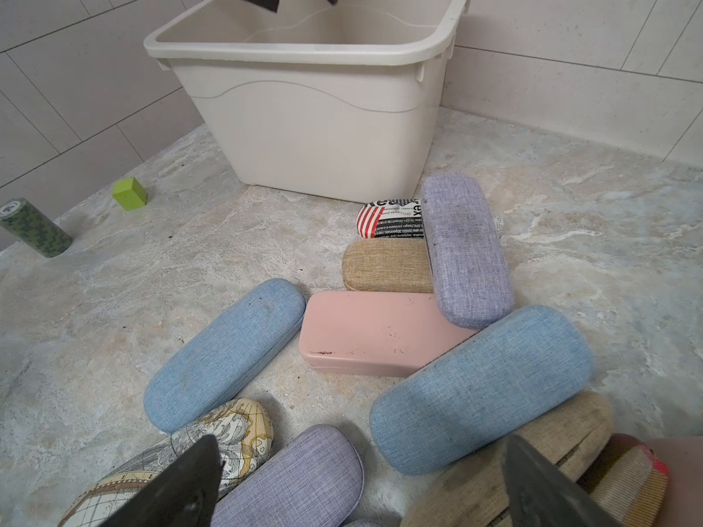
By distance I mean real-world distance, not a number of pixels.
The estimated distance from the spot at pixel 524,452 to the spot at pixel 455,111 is 20.9 inches.
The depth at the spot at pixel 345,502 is 7.8 inches.
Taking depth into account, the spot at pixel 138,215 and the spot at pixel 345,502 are 18.6 inches apart.
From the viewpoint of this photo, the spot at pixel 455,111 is 20.0 inches away.
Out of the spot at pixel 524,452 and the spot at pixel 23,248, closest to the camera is the spot at pixel 524,452.
